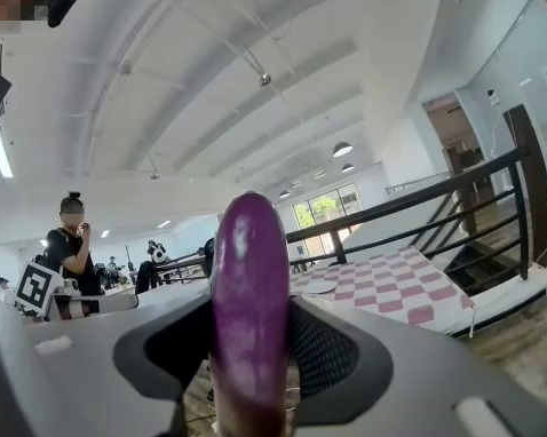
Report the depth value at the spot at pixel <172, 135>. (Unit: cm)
approximately 338.8 centimetres
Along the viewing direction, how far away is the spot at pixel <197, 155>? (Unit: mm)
approximately 4376 millimetres
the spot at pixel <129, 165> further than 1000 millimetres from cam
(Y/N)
Y
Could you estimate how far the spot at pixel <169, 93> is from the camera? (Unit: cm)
approximately 230.3 centimetres
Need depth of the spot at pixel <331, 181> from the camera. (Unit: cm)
approximately 655.6 centimetres
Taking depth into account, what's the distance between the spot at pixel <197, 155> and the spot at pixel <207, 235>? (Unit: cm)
approximately 282.0 centimetres
